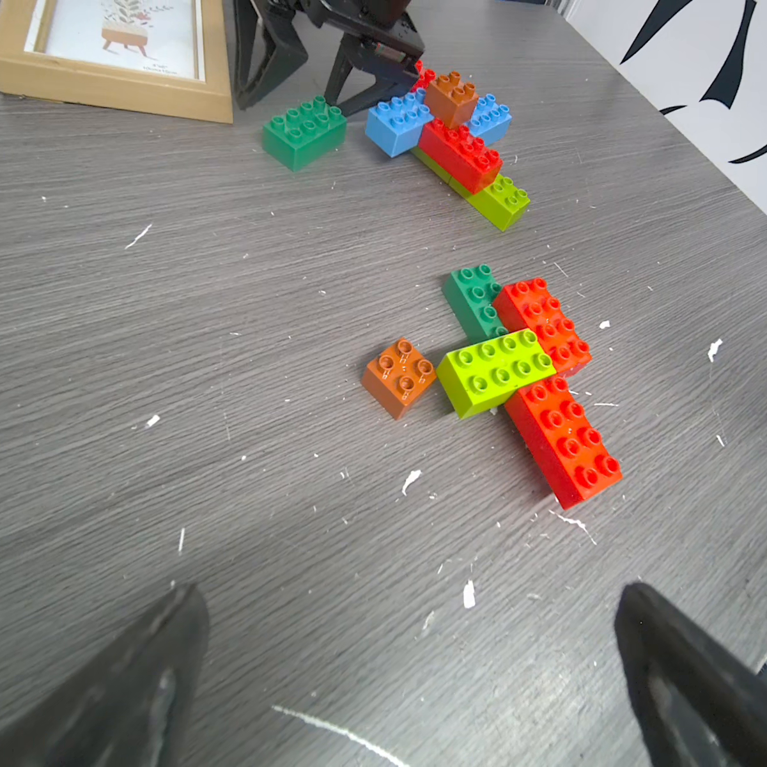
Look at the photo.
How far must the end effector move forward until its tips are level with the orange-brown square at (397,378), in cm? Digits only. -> 15.3
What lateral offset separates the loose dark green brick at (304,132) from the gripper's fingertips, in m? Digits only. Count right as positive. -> -0.075
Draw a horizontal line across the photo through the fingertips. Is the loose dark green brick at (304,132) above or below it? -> above
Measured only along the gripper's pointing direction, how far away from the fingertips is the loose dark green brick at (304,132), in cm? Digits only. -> 30.2
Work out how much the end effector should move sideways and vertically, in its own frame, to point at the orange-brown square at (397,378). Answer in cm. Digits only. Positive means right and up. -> [-0.4, -2.7]
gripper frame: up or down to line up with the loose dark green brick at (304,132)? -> up
